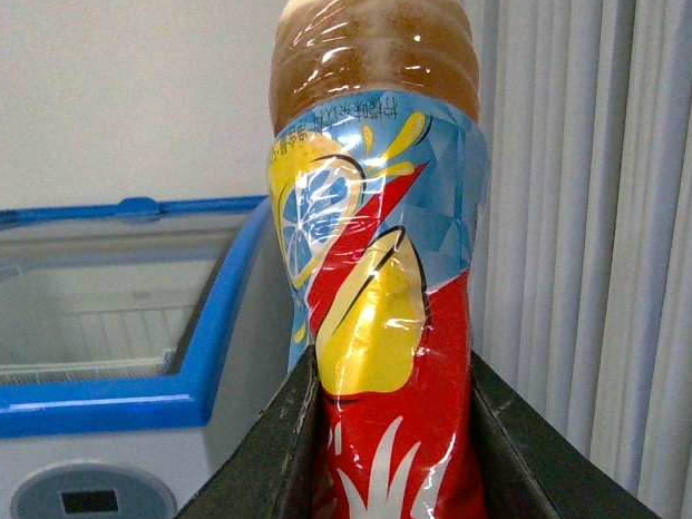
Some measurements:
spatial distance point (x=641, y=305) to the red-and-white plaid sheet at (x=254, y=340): Not in frame
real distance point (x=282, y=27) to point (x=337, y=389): 8.1 centimeters
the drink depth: 7.8 centimeters
